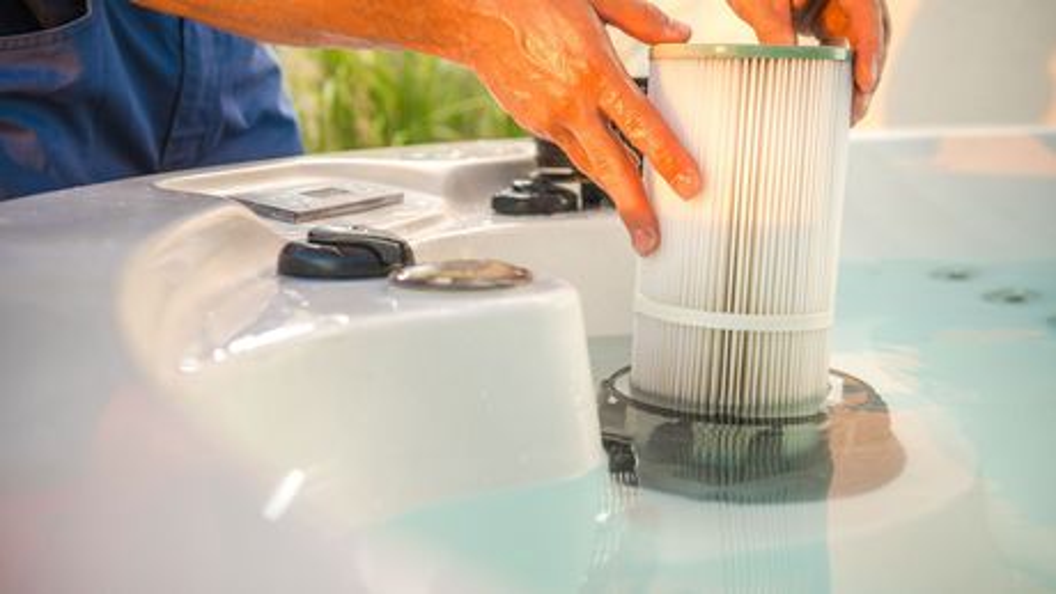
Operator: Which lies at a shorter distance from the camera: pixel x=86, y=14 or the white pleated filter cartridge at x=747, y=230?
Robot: the white pleated filter cartridge at x=747, y=230
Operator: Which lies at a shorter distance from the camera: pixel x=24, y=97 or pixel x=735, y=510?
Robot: pixel x=735, y=510
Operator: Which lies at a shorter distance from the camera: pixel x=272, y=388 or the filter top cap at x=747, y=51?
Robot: pixel x=272, y=388
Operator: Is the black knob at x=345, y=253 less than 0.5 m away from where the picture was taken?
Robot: no
